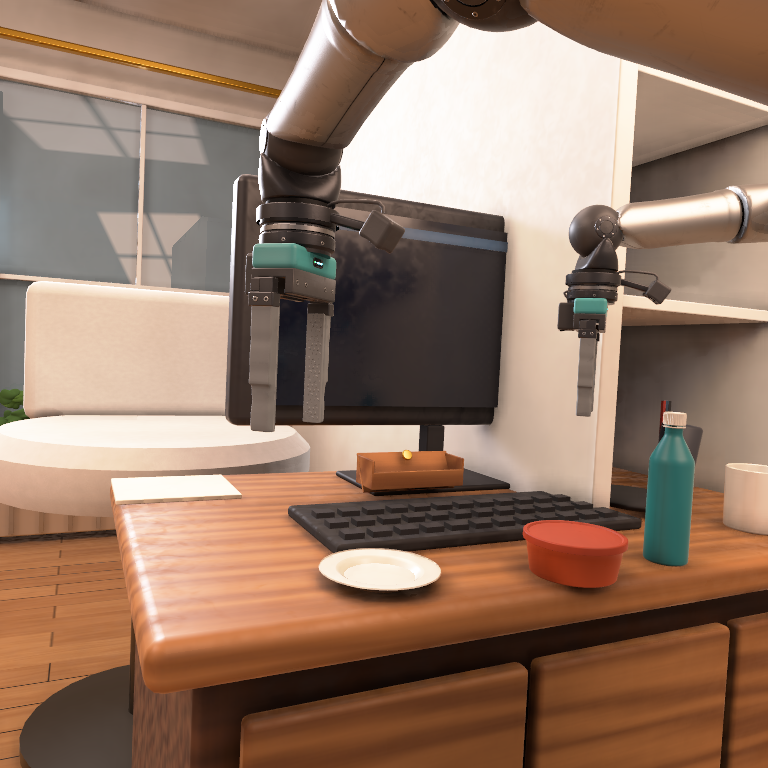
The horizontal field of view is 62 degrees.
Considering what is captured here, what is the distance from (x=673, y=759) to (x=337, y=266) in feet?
2.97

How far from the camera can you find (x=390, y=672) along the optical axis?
70.4 cm

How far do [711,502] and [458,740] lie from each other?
812 millimetres

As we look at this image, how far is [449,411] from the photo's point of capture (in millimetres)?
1299

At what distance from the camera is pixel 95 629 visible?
2.27 meters

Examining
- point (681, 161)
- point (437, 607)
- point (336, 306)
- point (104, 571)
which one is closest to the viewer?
point (437, 607)

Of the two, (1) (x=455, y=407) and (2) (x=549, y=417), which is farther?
(1) (x=455, y=407)

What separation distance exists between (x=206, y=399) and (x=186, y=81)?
2364 mm

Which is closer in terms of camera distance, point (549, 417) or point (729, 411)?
point (549, 417)

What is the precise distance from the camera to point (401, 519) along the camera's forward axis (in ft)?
3.09

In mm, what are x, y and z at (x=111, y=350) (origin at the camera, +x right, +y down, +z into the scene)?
(-798, -98, 1880)

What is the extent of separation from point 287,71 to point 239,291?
3167 mm

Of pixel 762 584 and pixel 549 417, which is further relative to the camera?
pixel 549 417

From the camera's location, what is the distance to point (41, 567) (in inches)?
112.39

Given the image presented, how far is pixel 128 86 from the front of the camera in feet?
11.22

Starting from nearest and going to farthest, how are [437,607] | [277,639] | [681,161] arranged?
[277,639] → [437,607] → [681,161]

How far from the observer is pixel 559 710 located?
753 mm

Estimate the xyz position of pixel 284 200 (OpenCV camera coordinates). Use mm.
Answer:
(-80, -148, 517)

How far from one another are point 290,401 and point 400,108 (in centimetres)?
104.4

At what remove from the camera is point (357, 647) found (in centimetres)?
62.9

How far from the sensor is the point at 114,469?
1.29 m

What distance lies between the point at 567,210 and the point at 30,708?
1876mm

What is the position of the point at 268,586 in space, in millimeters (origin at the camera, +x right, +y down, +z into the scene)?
(-126, 221, 699)
